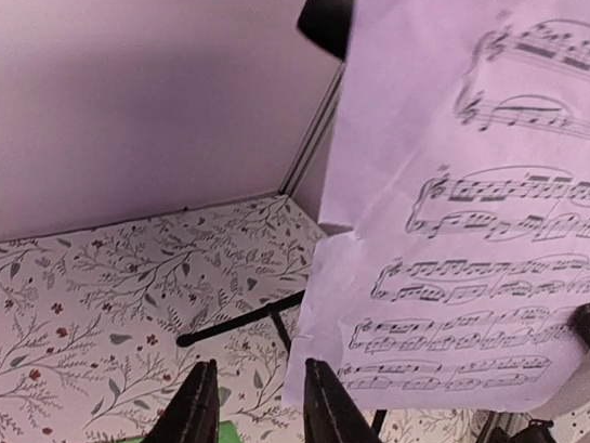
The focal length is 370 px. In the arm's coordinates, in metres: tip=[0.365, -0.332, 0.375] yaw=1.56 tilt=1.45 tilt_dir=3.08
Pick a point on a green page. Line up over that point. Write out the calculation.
Green page: pixel (228, 441)
Where the gripper would land: below the picture
Error right in the picture ≈ 0.111 m
Error up in the picture ≈ 0.106 m
Picture right, in the arm's axes = (cos(yaw), sin(yaw)) = (cos(1.56), sin(1.56)) = (0.011, 1.000)
Picture up, in the arm's axes = (-sin(yaw), cos(yaw)) = (-1.000, 0.011)
Move = error right × picture right + error up × picture up = 0.111 × (0.011, 1.000) + 0.106 × (-1.000, 0.011) = (-0.105, 0.112) m
Target = tip + move = (0.365, -0.332) + (-0.105, 0.112) = (0.260, -0.220) m
Distance to move = √((-0.105)² + 0.112²) = 0.154 m
Lined up already (within 0.02 m)? 0.154 ≥ 0.02, so no
